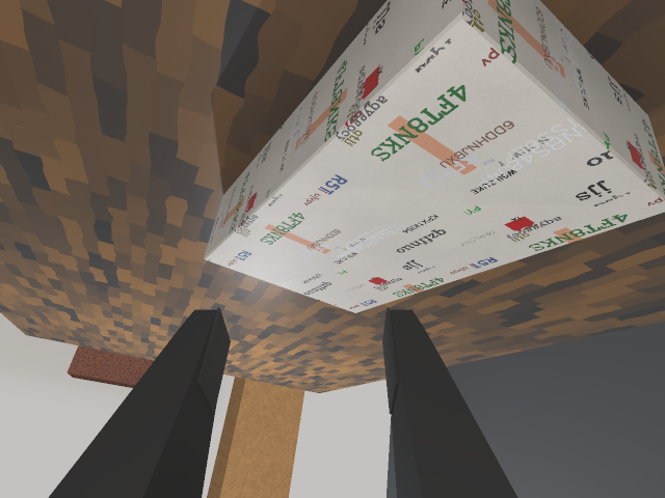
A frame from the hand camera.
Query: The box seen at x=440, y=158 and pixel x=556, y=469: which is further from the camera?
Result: Pixel x=556, y=469 is the farther one.
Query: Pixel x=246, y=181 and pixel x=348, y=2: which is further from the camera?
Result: Pixel x=246, y=181 is the farther one.
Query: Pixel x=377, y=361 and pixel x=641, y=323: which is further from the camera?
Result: Pixel x=377, y=361 is the farther one.
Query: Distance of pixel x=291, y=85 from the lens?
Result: I'd say 17.4 centimetres.
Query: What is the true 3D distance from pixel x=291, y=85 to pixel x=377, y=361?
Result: It's about 50.4 centimetres.
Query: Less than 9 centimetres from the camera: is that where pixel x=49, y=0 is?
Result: no
